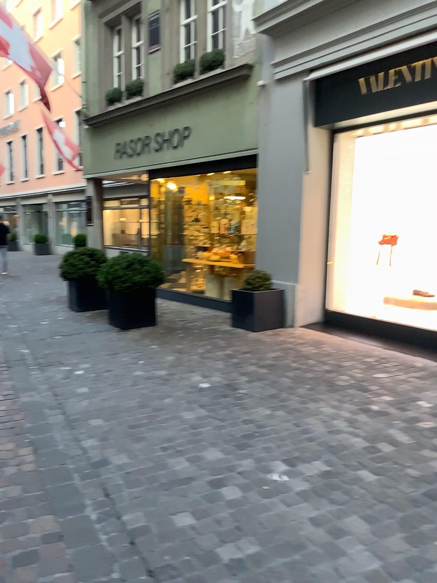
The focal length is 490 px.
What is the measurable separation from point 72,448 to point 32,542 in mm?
883

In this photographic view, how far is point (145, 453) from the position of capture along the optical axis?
9.35ft

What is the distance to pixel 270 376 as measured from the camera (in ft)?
14.1

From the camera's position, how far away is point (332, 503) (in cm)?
232

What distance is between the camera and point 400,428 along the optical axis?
10.4 ft

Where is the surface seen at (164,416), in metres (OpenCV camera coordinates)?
(-0.38, 0.92, 3.39)

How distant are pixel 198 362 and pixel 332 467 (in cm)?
220

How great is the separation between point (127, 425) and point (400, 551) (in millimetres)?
1844

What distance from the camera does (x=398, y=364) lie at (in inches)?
178

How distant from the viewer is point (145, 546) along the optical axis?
6.63 ft

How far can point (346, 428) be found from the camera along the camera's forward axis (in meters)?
3.19

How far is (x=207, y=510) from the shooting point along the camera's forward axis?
227cm

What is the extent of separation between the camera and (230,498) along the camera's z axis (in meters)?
2.37

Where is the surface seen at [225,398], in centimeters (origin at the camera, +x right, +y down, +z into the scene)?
(6, 88, 376)

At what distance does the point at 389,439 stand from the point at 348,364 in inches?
61.3

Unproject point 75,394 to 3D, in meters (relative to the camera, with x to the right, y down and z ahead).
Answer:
(-1.13, 0.86, 3.85)

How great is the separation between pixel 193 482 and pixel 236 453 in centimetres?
41
